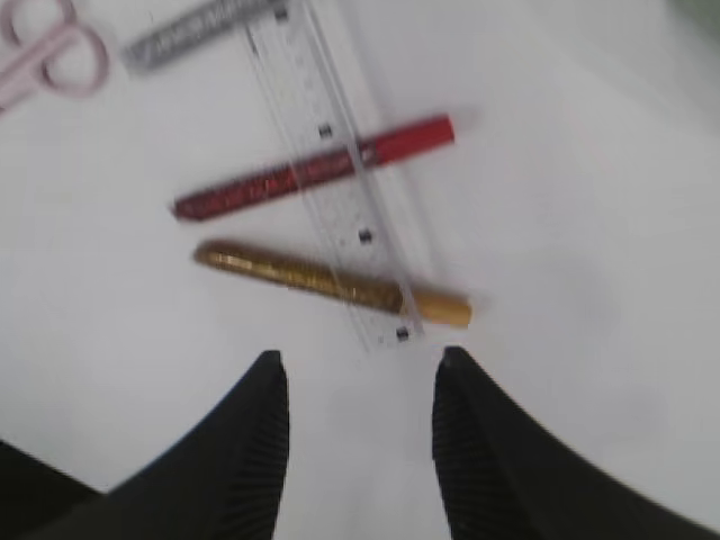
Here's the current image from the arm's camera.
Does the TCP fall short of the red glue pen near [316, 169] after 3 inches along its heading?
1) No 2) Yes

2

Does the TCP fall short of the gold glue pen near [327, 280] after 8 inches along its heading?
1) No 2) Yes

1

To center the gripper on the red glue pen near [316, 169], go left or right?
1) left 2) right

1

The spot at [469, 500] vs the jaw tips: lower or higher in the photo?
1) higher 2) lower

2

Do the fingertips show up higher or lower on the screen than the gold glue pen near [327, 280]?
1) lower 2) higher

1

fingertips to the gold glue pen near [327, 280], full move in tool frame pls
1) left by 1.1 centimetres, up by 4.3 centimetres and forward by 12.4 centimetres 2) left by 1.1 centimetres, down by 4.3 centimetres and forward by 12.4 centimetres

2

